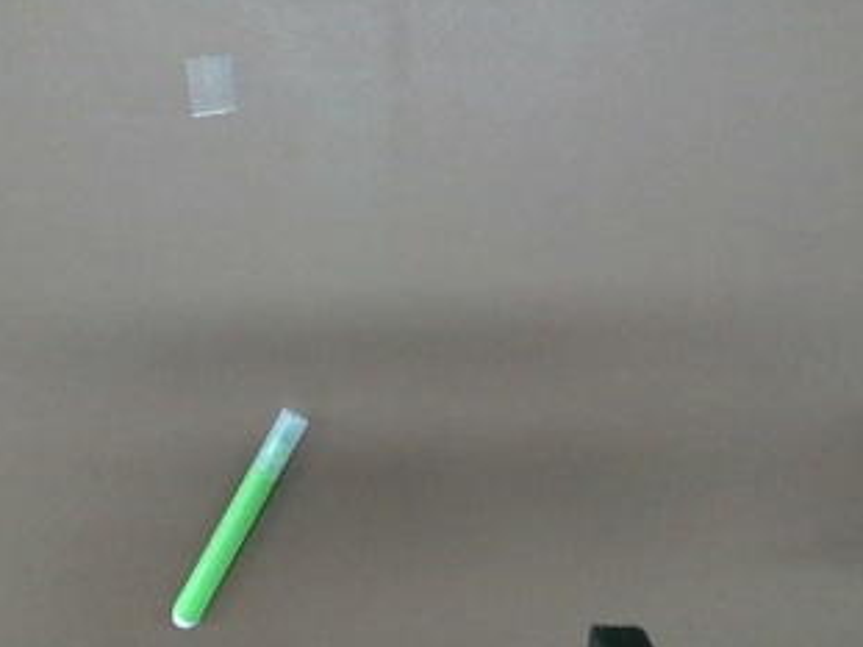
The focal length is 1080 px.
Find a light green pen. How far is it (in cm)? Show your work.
Position in the image: (240, 520)
Edges: (180, 626), (295, 414)
Size in the image = √((295 - 180)² + (626 - 414)²) = 241 px
Physical size ≈ 13.4 cm
Distance = focal length · physical size / size in the image = 1080 · 13.4 / 241 = 60.0 cm
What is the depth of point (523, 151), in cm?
55.5
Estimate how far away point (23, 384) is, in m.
0.581
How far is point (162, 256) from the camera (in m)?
0.570
